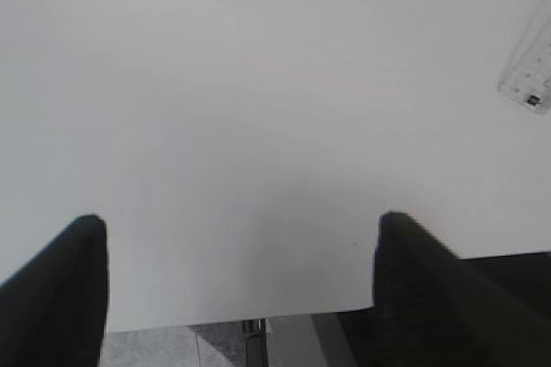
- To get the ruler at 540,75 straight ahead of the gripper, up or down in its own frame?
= down
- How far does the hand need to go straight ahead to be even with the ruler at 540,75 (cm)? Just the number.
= 22.1
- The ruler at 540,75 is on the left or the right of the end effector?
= right
